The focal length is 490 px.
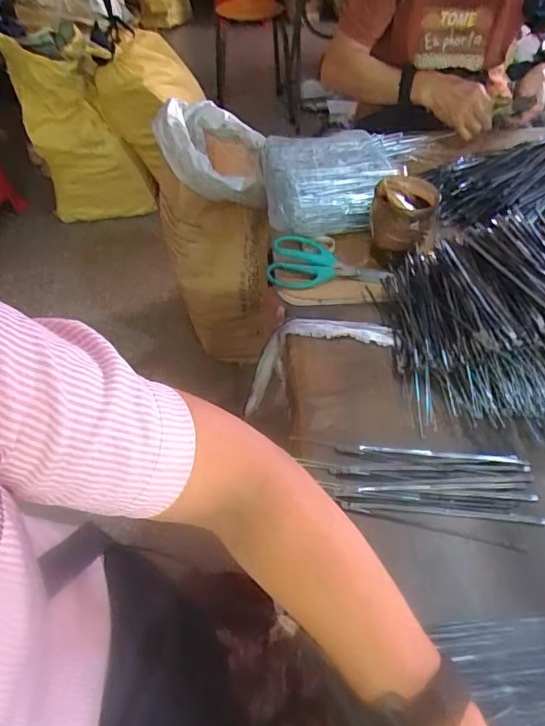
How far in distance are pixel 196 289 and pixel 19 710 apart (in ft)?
3.316

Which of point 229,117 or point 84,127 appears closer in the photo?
point 229,117

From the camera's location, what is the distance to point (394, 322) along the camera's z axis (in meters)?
0.621

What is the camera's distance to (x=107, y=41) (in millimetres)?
1313

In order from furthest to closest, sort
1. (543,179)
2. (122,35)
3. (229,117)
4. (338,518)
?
(122,35) > (229,117) > (543,179) > (338,518)

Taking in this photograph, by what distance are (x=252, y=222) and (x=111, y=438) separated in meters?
0.855

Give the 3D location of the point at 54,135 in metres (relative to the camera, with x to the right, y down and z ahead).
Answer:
(-0.659, -0.690, 1.492)

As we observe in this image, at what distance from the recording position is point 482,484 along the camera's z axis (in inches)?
19.46

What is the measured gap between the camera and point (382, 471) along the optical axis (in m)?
0.504

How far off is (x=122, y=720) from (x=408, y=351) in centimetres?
44.5

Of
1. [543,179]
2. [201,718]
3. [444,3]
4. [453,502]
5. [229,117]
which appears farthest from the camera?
[229,117]

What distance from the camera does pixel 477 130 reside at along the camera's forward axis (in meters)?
0.982

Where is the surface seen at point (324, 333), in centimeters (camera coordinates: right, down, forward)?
(6.5, -3.7, 62.1)

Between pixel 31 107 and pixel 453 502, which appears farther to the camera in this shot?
pixel 31 107

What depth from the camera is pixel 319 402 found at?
1.837ft

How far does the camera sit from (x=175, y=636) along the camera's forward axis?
417 mm

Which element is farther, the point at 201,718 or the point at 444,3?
the point at 444,3

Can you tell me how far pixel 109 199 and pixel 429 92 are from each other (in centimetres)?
105.0

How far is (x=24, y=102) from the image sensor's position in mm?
1482

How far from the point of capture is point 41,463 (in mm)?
229

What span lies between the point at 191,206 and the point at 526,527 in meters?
0.856

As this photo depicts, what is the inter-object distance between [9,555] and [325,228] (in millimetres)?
611

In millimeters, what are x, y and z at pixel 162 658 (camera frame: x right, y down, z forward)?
(-90, 241, 402)
